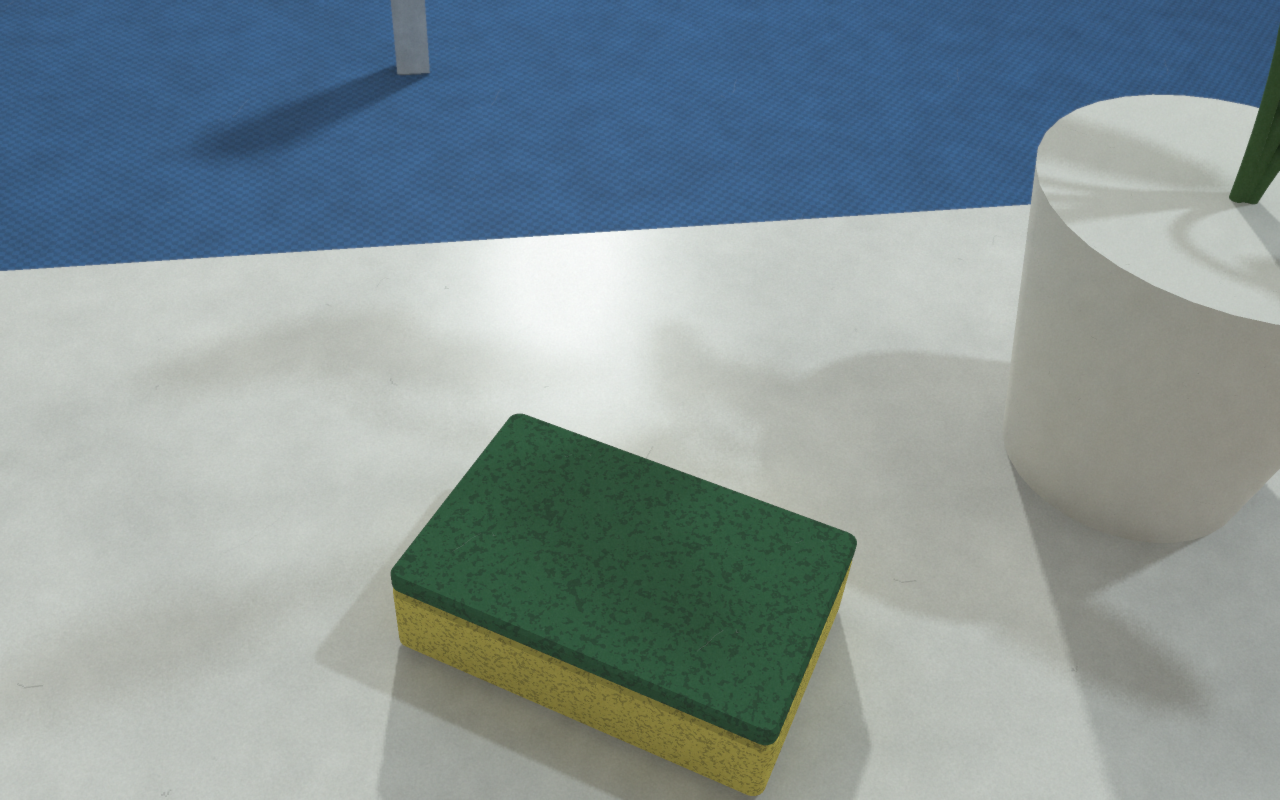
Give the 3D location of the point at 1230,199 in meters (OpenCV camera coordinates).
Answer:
(0.161, -0.055, 0.331)

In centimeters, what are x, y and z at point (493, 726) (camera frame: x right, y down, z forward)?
(-3.8, 8.5, 31.4)

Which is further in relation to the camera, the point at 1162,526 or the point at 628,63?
the point at 628,63

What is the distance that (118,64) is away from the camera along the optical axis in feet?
5.95

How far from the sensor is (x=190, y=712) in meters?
0.31

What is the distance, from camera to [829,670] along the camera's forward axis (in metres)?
0.33

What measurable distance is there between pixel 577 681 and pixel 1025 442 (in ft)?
0.55

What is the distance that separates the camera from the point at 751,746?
288 millimetres

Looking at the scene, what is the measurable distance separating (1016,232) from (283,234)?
1213 mm

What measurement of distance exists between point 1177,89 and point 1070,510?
1806mm

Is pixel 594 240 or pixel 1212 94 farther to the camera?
pixel 1212 94

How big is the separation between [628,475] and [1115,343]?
0.14m

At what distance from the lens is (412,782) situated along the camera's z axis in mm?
301

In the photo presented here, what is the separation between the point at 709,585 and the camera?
31.2 cm

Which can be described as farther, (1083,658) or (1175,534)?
(1175,534)

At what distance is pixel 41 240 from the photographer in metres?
1.50

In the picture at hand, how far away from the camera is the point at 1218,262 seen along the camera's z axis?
0.31m

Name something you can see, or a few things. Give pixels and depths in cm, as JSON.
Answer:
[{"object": "sponge", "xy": [627, 597], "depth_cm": 30.8}]
